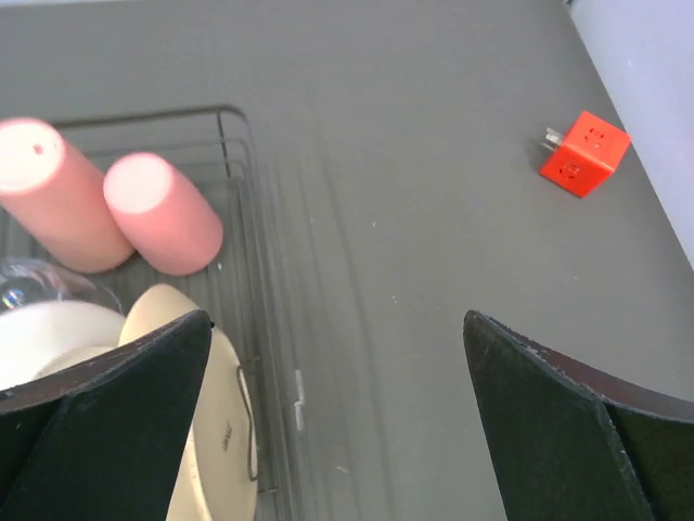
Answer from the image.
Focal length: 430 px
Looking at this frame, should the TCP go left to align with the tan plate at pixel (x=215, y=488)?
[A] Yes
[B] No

A

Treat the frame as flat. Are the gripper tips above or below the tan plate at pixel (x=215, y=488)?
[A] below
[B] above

B

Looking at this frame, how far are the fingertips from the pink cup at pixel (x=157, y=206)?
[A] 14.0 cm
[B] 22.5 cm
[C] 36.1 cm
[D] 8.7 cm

B

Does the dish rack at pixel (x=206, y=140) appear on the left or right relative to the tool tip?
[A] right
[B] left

B

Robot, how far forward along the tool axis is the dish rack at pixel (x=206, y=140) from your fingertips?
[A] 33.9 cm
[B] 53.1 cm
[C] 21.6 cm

A

